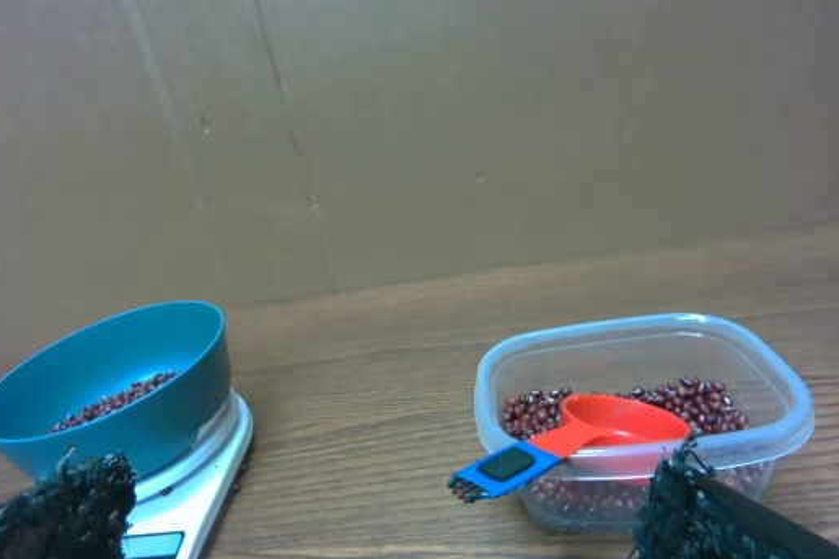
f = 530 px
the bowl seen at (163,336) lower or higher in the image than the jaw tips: higher
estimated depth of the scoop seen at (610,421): 28.2cm
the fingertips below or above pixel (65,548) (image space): above
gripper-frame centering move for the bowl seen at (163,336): 19.6cm left and 14.8cm down
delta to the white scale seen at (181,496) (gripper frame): 14.1cm left, 19.6cm down and 18.7cm forward
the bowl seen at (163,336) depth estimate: 44.5cm
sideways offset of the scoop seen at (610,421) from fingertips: 11.5cm right
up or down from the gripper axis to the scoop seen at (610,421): down
